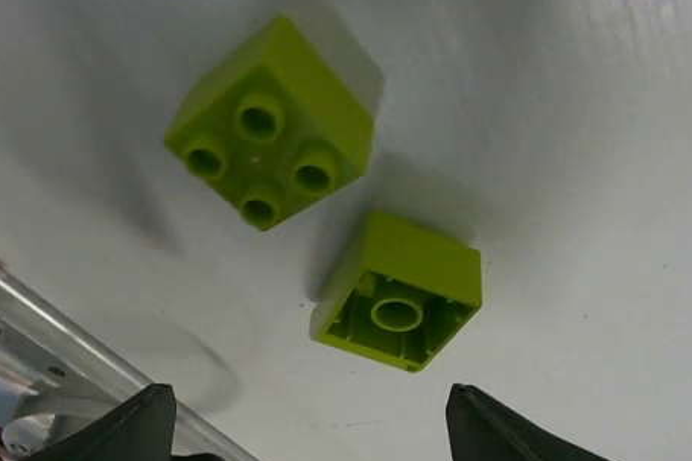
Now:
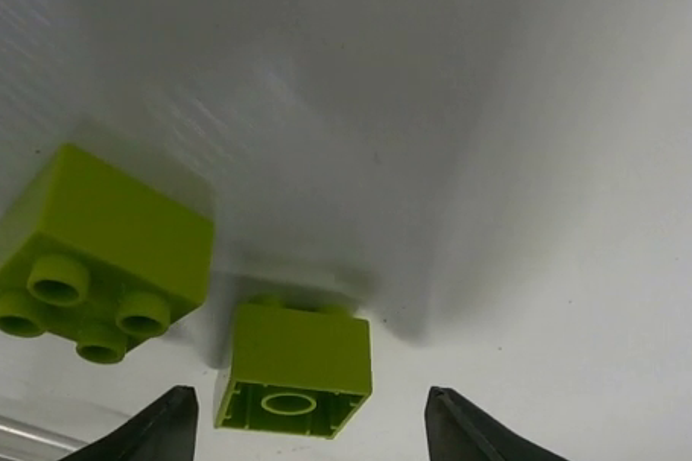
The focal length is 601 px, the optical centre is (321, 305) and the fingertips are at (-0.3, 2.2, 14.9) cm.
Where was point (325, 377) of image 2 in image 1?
[441, 281]
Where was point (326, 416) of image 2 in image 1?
[422, 339]
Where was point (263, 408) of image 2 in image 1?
[371, 318]
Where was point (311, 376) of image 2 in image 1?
[428, 278]
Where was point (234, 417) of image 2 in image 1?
[342, 323]
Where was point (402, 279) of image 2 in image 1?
[515, 218]
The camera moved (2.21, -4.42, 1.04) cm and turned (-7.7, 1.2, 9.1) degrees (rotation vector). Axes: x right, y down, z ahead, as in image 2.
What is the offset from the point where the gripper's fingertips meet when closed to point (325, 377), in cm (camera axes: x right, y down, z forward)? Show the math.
In image 1: (441, 281)
Lens distortion: small
Without the rotation = (441, 281) rotated by (7.7, -1.2, -9.1) degrees = (418, 182)
Shift in y = 182 - 377 = -195 px
Pixels from centre = 182 - 305 = -123 px
Depth = (focal length * move down - pixels from centre * move ahead) / shift = (601 * (-4.42) - (-123) * 1.04) / (-195) = (-2656.42 - (-127.92)) / (-195) = -2528.5 / (-195) = 13.0 cm
Right of the camera = (x - centre x) * depth / focal length = (325 - 321) * 13.0 / 601 = 0.1 cm
Down from the camera = (y - centre y) * depth / focal length = (377 - 305) * 13.0 / 601 = 1.6 cm
Offset = (right, down, depth) - fingertips = (0.1, 1.6, 13.0) - (-0.3, 2.2, 14.9) = (0.4, -0.6, -1.9) cm
Between the fingers? no
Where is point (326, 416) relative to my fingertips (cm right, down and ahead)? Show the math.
In image 1: (422, 339)
Lens distortion: small
Without the rotation = (422, 339) rotated by (7.7, -1.2, -9.1) degrees = (407, 243)
Shift in y = 243 - 416 = -173 px
Pixels from centre = 243 - 305 = -62 px
Depth = (focal length * move down - pixels from centre * move ahead) / shift = (601 * (-4.42) - (-62) * 1.04) / (-173) = (-2656.42 - (-64.48)) / (-173) = -2591.94 / (-173) = 15.0 cm
Right of the camera = (x - centre x) * depth / focal length = (326 - 321) * 15.0 / 601 = 0.1 cm
Down from the camera = (y - centre y) * depth / focal length = (416 - 305) * 15.0 / 601 = 2.8 cm
Offset = (right, down, depth) - fingertips = (0.1, 2.8, 15.0) - (-0.3, 2.2, 14.9) = (0.4, 0.6, 0.1) cm
Between the fingers? yes
